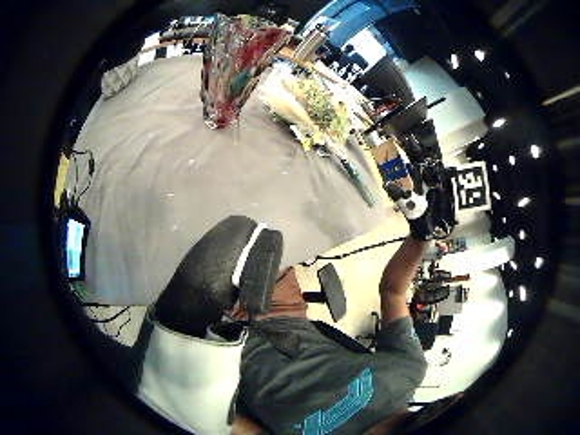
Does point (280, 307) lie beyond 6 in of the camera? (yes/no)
yes
